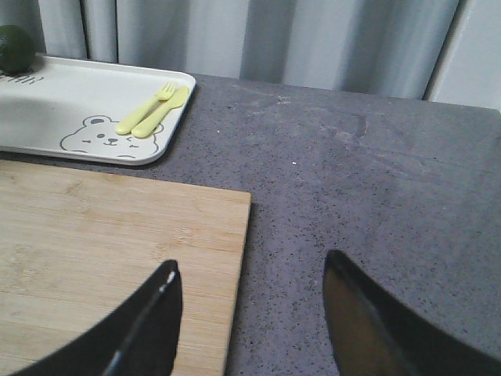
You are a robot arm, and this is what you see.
Tell me whether the jaws would still fall short of the wooden cutting board near x=86, y=235 once pushed 20 in along their axis. Reply YES or NO. NO
Where does the wooden cutting board near x=86, y=235 sit laterally compared with the fingertips? Measure in inches. left: 5.6 in
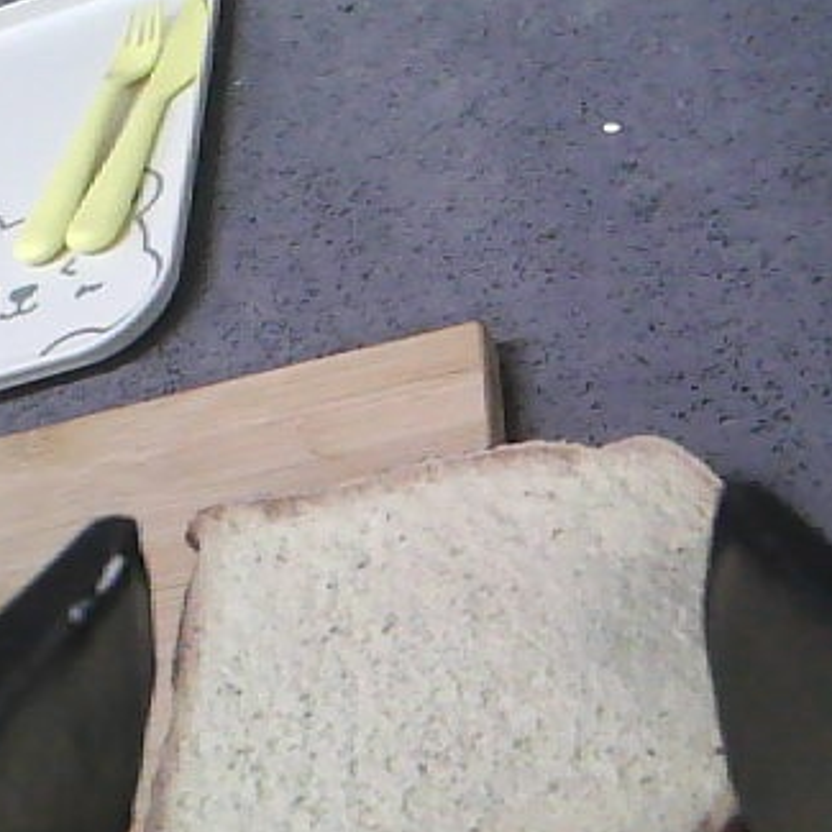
Tell me whether the jaws would still fall short of the top bread slice near x=441, y=689 once pushed 2.3 in along their axis. Reply YES or NO. YES
